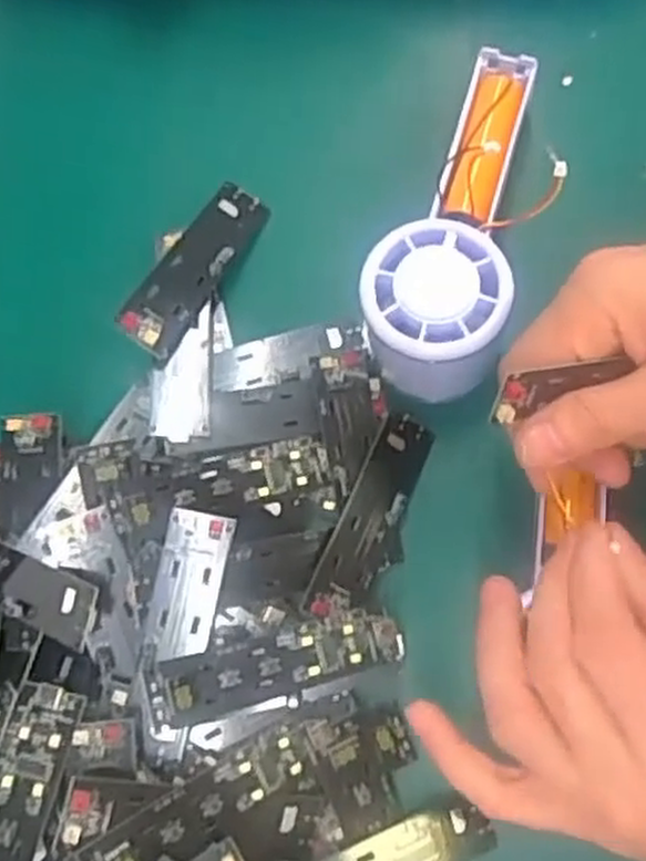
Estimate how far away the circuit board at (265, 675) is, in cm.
32.2
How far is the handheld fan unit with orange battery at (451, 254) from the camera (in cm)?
37.0
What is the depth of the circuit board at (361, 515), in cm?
35.6
